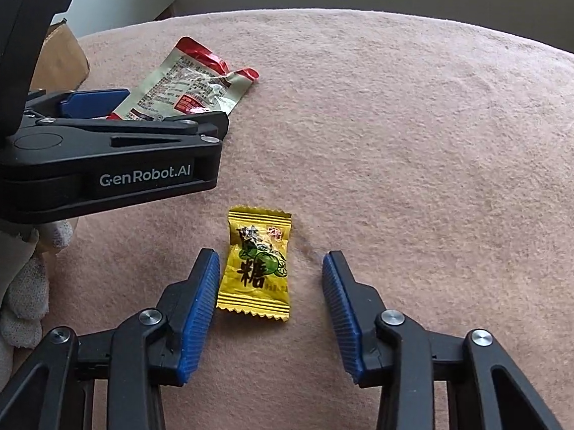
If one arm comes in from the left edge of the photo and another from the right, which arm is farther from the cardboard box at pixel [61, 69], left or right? right
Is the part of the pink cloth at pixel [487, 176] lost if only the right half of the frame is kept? no
